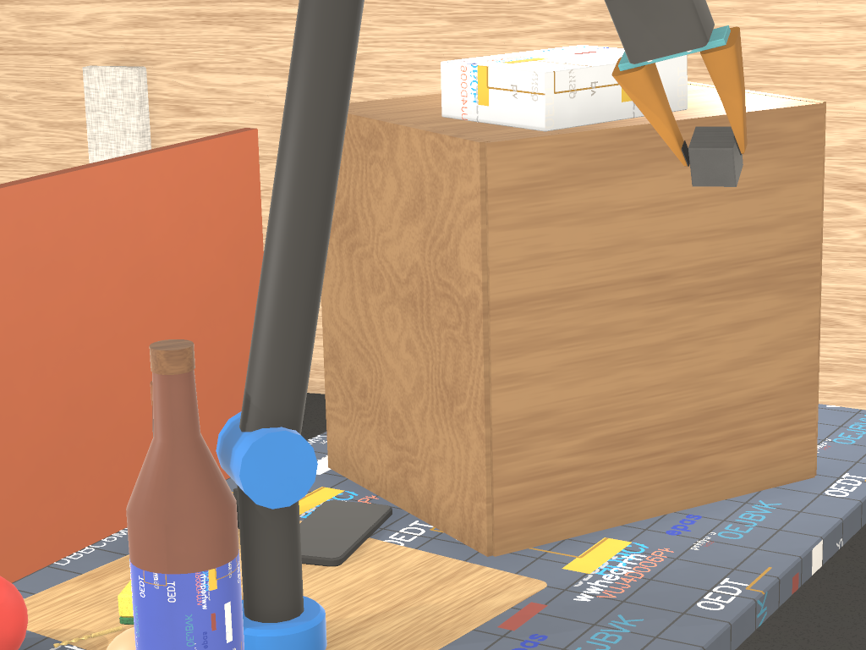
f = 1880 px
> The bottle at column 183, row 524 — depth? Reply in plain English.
From where the picture was taken, the bottle at column 183, row 524 is about 1.27 m away.
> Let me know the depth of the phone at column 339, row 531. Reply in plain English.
The distance from the camera to the phone at column 339, row 531 comes out to 1.75 m.
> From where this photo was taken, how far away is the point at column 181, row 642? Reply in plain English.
From where the picture was taken, the point at column 181, row 642 is about 1.29 m away.
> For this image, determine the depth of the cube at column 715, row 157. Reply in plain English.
Along the camera's viewing axis, the cube at column 715, row 157 is 1.54 m out.
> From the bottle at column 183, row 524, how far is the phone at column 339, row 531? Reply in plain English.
The direct distance between the bottle at column 183, row 524 and the phone at column 339, row 531 works out to 0.49 m.
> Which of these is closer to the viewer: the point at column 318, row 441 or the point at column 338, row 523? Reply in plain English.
Depth-wise, of the point at column 318, row 441 and the point at column 338, row 523, the nearer is the point at column 338, row 523.
